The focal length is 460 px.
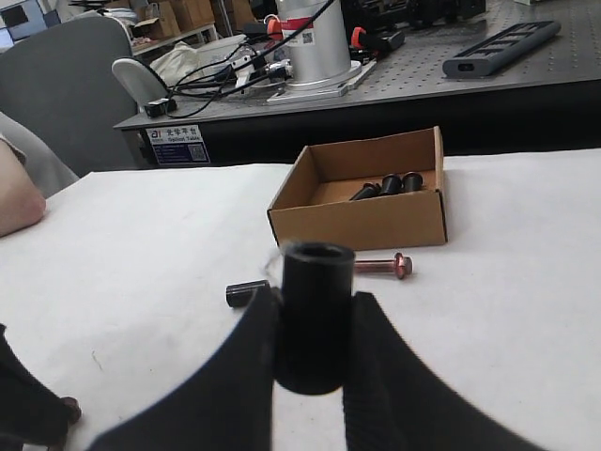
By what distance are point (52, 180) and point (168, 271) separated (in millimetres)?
639

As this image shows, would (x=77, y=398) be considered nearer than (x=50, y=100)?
Yes

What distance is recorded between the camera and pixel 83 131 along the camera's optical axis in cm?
115.2

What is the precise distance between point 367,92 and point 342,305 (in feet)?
1.75

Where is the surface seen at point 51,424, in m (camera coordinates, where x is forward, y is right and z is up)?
(0.249, -0.140, -0.118)

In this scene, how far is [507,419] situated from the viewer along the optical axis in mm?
229

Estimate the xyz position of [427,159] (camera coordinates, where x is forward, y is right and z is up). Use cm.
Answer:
(48.3, 12.6, 5.0)

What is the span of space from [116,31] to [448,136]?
82.6cm

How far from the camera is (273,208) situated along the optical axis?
401mm

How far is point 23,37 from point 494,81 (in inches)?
135.60

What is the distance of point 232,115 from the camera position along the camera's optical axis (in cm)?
68.3

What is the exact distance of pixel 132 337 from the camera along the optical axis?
360 millimetres

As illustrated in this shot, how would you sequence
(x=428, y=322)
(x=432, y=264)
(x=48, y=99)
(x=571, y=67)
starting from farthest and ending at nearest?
(x=48, y=99), (x=571, y=67), (x=432, y=264), (x=428, y=322)

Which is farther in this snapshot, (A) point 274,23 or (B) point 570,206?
(A) point 274,23

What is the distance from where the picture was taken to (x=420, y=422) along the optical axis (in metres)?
0.07

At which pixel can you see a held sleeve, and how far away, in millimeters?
(316, 272), 106 millimeters

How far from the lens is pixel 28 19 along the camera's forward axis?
2990 millimetres

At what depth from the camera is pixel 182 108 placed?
0.78m
